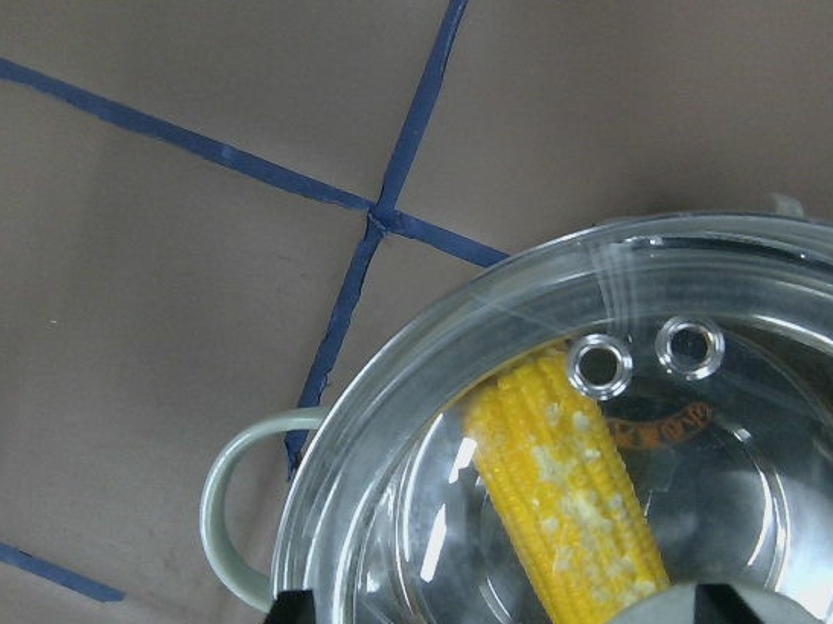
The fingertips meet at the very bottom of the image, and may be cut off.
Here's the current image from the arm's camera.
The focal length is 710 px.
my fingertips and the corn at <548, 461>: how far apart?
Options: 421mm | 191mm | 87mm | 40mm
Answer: 87mm
